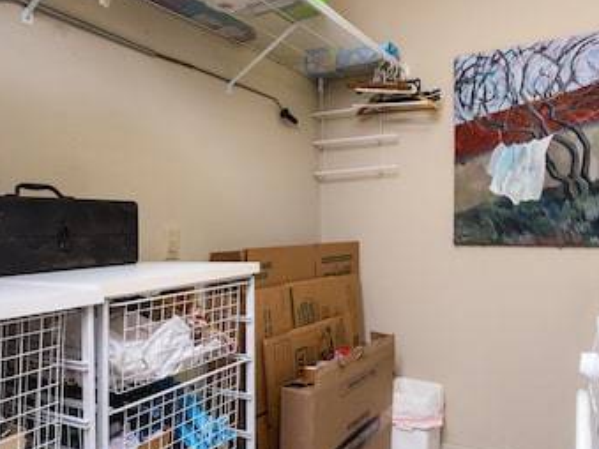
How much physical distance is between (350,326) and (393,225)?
568mm

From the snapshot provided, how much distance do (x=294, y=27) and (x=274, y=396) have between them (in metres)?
1.41

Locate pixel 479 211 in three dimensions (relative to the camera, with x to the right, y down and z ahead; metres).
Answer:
(0.85, -0.07, 2.34)

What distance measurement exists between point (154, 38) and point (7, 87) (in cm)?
58

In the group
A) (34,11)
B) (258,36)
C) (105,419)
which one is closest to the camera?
(105,419)

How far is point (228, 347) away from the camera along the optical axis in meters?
1.43

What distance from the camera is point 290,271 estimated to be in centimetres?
218

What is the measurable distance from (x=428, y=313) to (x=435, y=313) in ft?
0.12

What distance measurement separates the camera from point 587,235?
2106 mm

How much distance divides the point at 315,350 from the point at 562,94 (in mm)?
1538

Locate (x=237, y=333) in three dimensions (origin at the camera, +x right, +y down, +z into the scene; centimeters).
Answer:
(-18, 31, 150)

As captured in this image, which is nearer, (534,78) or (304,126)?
(534,78)

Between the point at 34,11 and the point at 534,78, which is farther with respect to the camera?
the point at 534,78

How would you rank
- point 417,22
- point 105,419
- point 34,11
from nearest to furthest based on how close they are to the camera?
point 105,419 → point 34,11 → point 417,22

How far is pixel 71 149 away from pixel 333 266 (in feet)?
4.32

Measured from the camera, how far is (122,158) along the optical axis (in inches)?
68.1

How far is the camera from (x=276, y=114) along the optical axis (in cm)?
250

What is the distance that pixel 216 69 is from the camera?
83.0 inches

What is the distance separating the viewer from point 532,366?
2.25m

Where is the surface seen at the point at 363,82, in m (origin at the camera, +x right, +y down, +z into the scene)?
(0.34, -0.75, 2.60)

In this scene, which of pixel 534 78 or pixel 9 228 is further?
pixel 534 78

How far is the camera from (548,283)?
7.25 ft

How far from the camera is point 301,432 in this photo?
1796 mm
